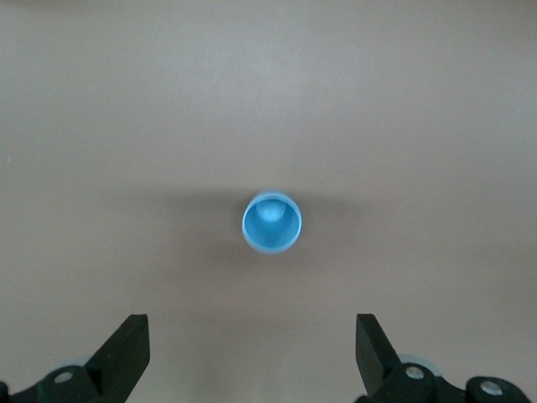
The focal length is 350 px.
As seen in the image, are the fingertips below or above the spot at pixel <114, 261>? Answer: Below
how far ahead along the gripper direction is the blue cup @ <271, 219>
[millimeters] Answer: 398
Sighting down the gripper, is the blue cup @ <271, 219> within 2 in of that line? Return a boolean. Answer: True
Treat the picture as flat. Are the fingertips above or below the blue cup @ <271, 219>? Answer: Below
